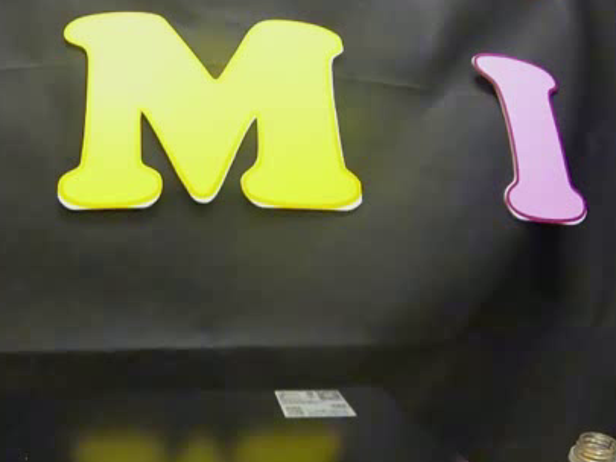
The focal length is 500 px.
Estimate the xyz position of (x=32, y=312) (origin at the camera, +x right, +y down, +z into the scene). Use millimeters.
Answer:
(-256, 79, 396)

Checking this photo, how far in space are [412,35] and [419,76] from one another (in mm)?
81

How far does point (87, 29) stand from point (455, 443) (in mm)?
716

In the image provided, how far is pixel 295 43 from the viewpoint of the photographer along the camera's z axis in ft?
1.87

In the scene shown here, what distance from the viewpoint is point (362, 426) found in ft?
0.79

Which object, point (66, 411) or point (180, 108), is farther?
point (180, 108)

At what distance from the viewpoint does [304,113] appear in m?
0.55

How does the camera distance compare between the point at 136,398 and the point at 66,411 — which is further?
the point at 136,398

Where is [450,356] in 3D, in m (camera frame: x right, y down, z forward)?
(0.177, 0.157, 0.550)

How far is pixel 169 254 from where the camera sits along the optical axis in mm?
456

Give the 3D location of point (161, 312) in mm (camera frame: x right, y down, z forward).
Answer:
(-138, 87, 441)

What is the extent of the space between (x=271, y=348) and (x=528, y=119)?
20.39 inches

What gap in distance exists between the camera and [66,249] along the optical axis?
0.42 metres

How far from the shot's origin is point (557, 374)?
611mm

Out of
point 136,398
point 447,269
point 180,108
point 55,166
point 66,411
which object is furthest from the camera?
point 447,269

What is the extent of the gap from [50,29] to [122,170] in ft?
0.75

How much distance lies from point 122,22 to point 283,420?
1.686 ft

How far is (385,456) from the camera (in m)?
0.20

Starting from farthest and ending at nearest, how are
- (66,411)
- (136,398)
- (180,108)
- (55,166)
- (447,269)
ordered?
1. (447,269)
2. (180,108)
3. (55,166)
4. (136,398)
5. (66,411)

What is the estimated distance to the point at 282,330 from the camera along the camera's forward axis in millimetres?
479

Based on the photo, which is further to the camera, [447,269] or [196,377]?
[447,269]

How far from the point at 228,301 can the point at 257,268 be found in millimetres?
48

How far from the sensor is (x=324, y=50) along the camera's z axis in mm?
581
